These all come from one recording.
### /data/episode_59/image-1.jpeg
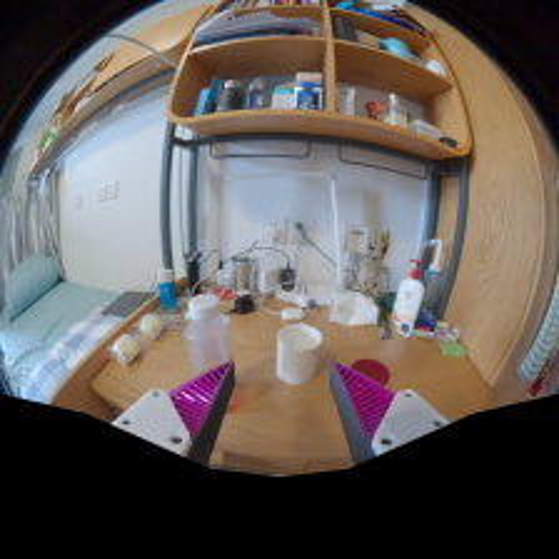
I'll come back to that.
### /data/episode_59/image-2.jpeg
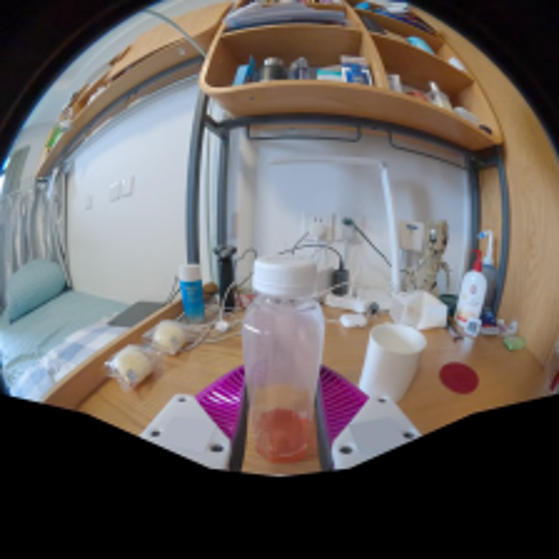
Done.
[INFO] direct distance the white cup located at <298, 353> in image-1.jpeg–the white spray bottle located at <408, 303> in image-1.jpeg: 362 mm.
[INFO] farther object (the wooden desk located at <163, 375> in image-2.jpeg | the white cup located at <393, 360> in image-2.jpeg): The wooden desk.
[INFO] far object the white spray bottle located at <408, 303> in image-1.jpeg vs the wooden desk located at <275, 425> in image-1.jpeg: The white spray bottle.
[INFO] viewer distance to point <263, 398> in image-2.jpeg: 110 mm.
